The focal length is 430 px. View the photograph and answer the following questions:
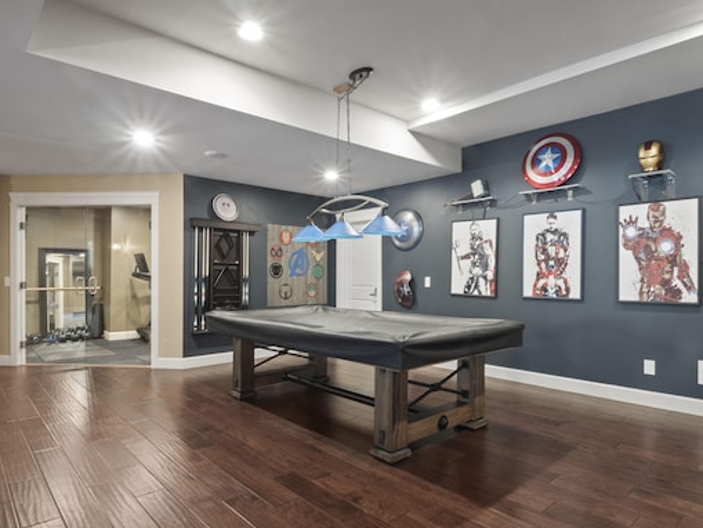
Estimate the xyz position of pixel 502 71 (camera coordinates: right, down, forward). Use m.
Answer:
(1.21, -1.54, 3.58)

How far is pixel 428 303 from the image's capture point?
572cm

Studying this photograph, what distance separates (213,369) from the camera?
537cm

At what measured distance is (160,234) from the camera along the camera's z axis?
5.47 meters

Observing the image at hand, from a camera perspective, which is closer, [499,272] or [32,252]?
[499,272]

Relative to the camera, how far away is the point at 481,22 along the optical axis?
9.56ft

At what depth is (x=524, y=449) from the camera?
9.57 ft

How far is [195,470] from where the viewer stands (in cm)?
253

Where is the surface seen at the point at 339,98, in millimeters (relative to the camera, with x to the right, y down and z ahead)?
(-117, -1500, 4045)

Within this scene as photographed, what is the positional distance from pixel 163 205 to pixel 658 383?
5650 millimetres

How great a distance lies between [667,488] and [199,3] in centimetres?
386

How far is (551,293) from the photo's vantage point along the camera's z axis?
4532 millimetres

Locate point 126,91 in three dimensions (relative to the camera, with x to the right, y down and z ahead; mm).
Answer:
(-1554, -1180, 3026)

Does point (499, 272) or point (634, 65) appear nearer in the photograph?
point (634, 65)

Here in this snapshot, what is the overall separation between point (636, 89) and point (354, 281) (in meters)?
4.23

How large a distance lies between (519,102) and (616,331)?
2.29 metres

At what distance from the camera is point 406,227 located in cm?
602

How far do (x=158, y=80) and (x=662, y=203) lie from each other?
4.18m

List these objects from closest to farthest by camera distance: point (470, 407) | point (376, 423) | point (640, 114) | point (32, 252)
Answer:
1. point (376, 423)
2. point (470, 407)
3. point (640, 114)
4. point (32, 252)

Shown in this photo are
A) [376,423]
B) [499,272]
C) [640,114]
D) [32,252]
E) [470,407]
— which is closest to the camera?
[376,423]

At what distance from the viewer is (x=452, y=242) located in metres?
5.48

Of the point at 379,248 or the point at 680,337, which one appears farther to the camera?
the point at 379,248

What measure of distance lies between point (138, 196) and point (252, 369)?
2.88 metres
